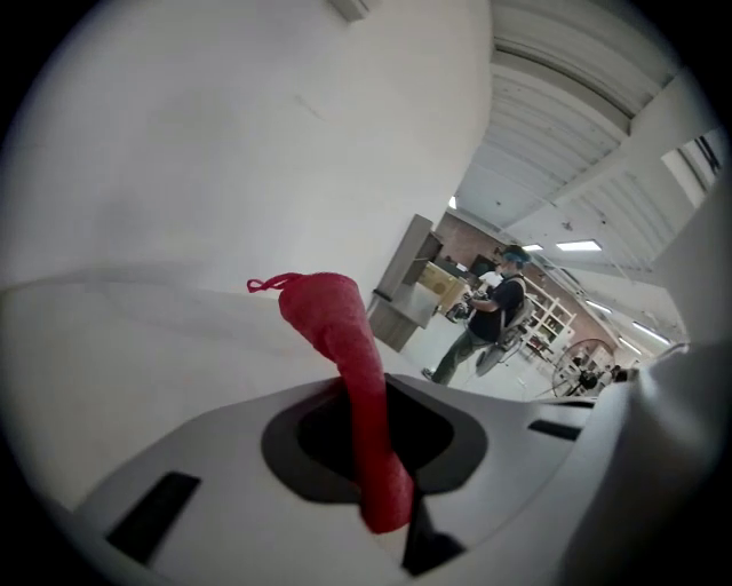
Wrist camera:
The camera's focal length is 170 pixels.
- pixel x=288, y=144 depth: 0.8 ft
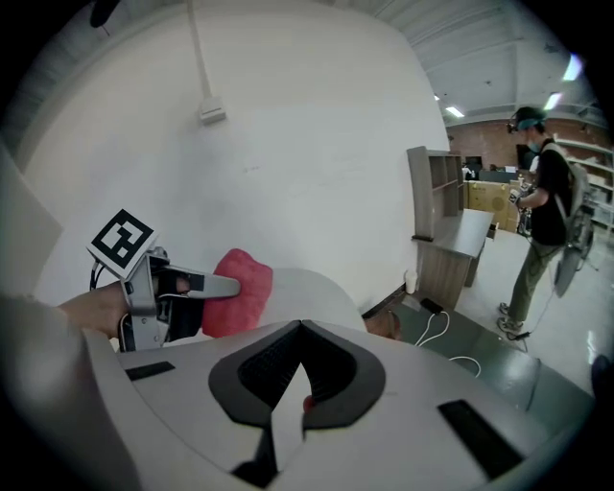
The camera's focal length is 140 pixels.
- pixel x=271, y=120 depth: 1.4 ft
